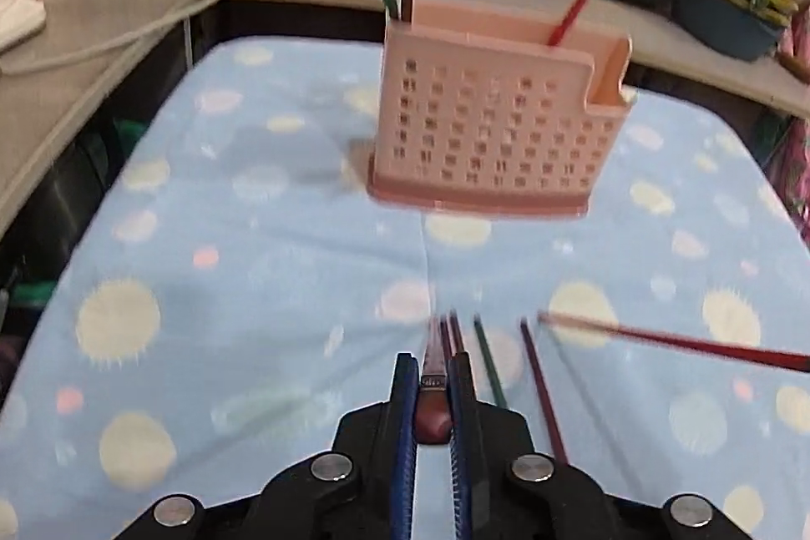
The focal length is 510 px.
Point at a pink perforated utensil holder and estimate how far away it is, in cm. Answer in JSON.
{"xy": [493, 119], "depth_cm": 34.6}
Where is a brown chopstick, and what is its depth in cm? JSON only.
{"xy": [544, 398], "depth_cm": 30.1}
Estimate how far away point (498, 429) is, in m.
0.091
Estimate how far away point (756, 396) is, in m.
0.317
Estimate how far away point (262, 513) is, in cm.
6.3
